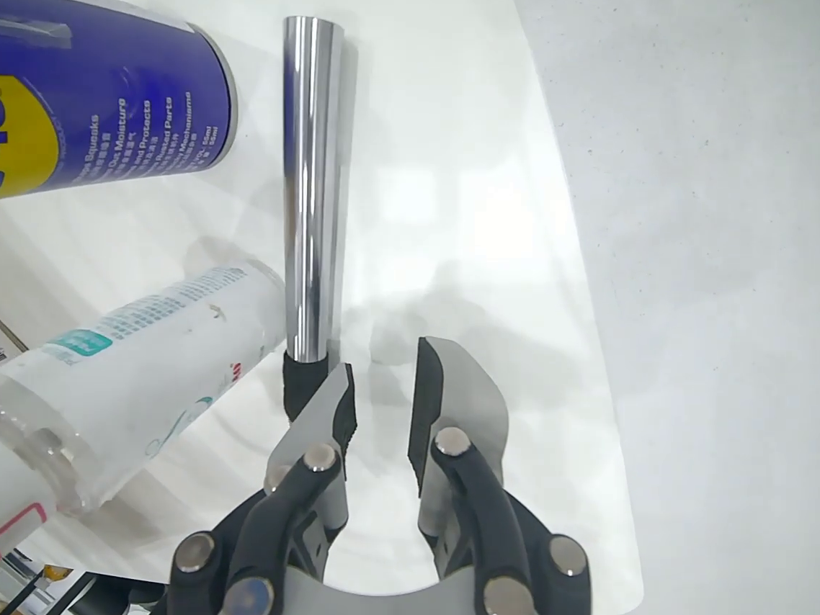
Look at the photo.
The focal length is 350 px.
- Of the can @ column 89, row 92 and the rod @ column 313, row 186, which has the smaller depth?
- the can
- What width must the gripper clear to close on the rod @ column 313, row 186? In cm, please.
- 1.7 centimeters
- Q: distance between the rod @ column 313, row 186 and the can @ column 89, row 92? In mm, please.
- 56 millimeters
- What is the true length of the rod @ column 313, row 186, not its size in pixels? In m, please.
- 0.108 meters
